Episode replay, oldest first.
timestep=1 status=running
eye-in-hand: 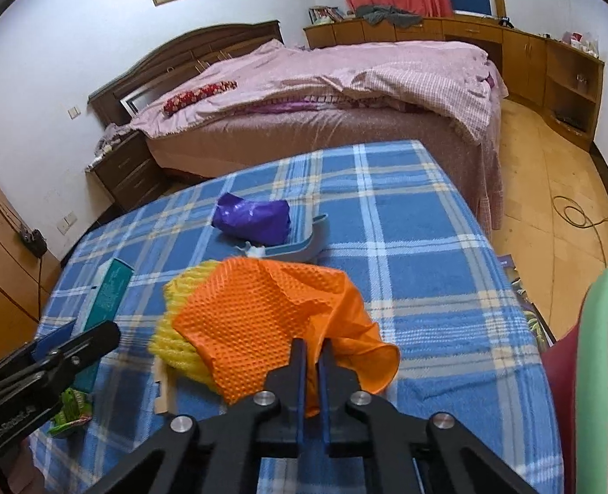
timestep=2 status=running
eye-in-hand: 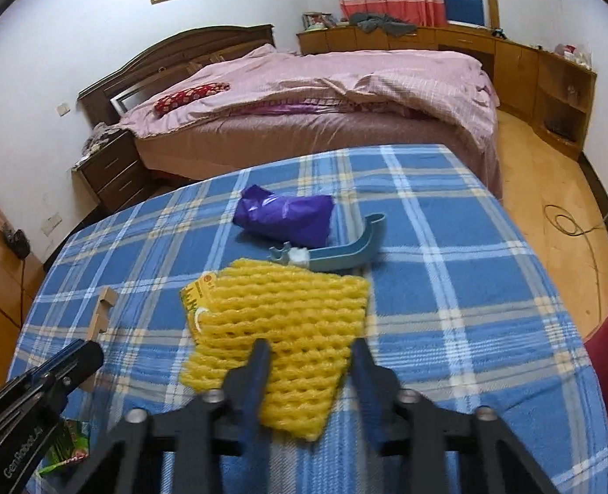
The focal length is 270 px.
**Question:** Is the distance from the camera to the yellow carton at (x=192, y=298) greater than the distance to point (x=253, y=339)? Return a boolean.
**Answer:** true

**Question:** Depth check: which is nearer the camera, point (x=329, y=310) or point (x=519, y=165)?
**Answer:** point (x=329, y=310)

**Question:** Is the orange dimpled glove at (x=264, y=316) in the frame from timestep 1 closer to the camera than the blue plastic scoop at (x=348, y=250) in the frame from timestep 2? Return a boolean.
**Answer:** true

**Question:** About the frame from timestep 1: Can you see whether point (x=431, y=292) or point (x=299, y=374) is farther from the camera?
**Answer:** point (x=431, y=292)

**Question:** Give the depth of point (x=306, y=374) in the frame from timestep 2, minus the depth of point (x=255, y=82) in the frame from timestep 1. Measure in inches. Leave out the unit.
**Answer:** -41.8

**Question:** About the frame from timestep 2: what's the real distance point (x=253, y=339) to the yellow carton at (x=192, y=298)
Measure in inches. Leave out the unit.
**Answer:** 2.3

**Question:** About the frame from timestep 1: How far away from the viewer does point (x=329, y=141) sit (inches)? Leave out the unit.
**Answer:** 29.6

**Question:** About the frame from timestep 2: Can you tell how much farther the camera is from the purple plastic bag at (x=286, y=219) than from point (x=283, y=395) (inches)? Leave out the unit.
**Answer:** 3.1

